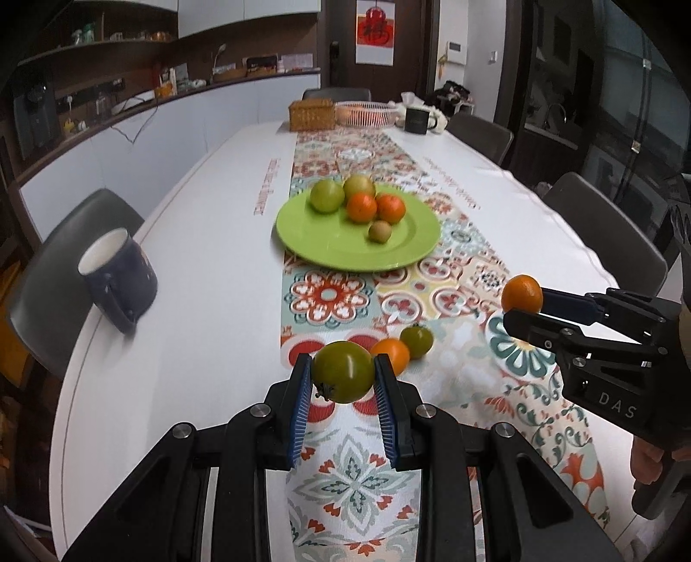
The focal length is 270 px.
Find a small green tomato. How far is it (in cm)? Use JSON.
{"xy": [417, 340], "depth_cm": 20.8}
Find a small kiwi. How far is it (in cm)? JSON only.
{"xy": [380, 231], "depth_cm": 31.0}
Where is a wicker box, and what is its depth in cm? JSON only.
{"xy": [312, 115], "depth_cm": 73.1}
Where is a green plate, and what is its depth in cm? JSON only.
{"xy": [311, 234], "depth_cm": 33.0}
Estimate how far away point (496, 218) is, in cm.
39.4
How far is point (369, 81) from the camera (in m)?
1.727
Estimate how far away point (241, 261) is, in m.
0.307
